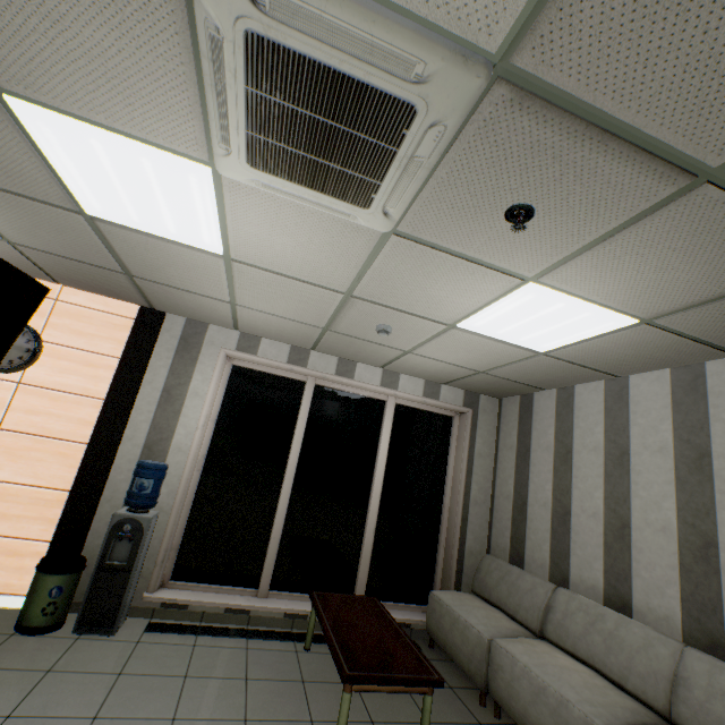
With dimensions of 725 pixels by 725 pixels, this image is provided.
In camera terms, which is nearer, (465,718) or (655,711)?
(655,711)

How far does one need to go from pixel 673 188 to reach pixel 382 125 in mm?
1260

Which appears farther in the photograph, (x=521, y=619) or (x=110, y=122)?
(x=521, y=619)

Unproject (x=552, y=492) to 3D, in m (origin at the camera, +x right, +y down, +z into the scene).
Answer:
(2.23, 1.52, 4.26)

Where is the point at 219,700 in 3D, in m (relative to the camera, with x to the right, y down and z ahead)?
(-1.12, 2.64, 2.83)

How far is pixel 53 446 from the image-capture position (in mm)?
3914

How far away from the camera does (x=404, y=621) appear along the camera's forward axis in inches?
176

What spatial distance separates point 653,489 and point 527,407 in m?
1.88

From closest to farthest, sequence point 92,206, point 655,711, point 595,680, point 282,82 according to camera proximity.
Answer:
1. point 282,82
2. point 92,206
3. point 655,711
4. point 595,680

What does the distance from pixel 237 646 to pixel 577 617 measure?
331 cm

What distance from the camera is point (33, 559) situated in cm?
367

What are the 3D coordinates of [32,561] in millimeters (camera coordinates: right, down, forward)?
(-3341, 2012, 3668)

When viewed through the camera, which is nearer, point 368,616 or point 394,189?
point 394,189

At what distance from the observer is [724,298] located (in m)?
2.21

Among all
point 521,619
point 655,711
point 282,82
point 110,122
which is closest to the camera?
point 282,82

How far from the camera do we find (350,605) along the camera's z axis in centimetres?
378

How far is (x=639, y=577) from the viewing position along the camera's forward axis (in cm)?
316

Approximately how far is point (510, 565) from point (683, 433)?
2.50m

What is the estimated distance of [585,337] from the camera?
3.03 m

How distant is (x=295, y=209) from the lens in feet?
6.97

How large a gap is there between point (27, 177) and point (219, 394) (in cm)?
283

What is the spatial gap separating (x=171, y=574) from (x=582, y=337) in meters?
4.93

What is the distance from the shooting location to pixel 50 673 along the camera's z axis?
2773 mm
